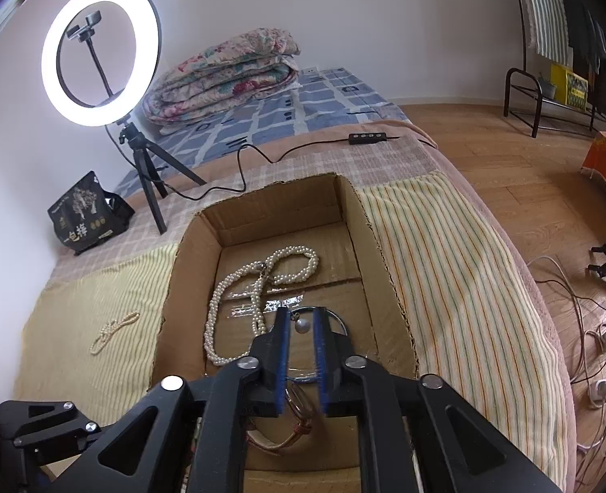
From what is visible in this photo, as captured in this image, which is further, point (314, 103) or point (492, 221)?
point (314, 103)

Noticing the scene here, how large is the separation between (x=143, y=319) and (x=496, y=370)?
0.38 meters

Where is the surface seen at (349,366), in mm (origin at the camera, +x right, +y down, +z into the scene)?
(16, 40, 75)

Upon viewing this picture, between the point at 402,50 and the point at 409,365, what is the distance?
1679mm

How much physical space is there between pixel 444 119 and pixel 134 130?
4.800 ft

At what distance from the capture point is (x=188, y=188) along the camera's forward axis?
45.9 centimetres

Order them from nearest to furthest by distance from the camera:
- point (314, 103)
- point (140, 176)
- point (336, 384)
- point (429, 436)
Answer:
point (429, 436), point (336, 384), point (140, 176), point (314, 103)

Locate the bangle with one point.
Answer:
[339, 319]

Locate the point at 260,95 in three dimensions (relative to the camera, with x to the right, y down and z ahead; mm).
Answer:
(-184, -655, 929)

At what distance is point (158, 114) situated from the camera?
2.916ft

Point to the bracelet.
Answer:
(282, 439)

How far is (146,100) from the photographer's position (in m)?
0.82

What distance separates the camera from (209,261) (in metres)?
0.26

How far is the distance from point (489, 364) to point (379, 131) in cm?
42.9

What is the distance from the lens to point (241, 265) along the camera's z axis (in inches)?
10.58

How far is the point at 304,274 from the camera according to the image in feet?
0.76

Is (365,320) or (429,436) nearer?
(429,436)

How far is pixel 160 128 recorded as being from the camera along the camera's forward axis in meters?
1.03

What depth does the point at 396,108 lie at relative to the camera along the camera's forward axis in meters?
0.54
